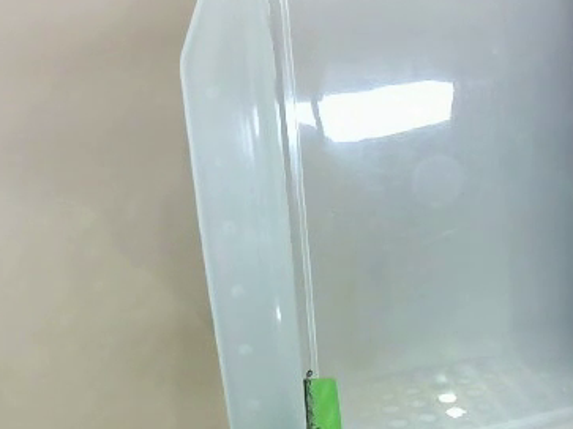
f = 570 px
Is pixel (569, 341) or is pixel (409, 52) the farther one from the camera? That would be pixel (569, 341).
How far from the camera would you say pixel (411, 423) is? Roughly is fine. Somewhere near 8 in.
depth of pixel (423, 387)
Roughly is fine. It's about 8 in away.
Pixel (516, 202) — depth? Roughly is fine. Around 7 in.
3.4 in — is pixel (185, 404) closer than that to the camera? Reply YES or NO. NO
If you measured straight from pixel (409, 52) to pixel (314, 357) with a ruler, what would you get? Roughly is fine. Roughly 4 in in a straight line.
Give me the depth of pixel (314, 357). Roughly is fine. Roughly 8 in.
